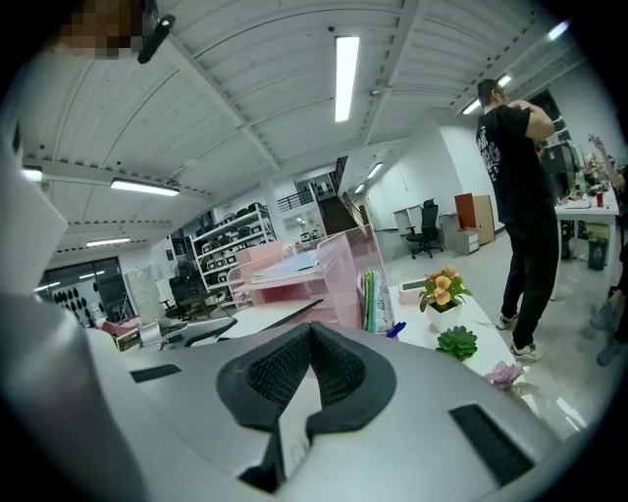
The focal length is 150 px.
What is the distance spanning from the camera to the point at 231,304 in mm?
3095

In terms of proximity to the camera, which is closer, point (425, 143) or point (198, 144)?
point (198, 144)

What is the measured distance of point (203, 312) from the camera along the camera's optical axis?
242.6 centimetres

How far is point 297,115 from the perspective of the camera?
1.79 metres

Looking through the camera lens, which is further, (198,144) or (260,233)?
(260,233)

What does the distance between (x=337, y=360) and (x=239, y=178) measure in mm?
3912

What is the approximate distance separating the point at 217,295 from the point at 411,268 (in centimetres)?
420.0

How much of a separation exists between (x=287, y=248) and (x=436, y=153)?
364.6 cm

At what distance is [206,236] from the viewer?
10.151ft

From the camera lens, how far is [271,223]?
10.589 feet

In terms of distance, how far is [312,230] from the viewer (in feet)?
16.20

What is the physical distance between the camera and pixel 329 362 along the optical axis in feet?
0.27

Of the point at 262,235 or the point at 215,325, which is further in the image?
the point at 262,235

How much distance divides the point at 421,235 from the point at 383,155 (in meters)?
2.67

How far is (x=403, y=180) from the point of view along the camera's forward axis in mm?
3536

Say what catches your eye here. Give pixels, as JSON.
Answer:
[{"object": "organizer", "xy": [334, 259]}]

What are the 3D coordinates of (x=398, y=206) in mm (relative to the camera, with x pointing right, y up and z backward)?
(2514, 1247, -3916)

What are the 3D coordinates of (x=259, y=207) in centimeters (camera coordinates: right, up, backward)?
(-109.0, 84.4, -286.1)
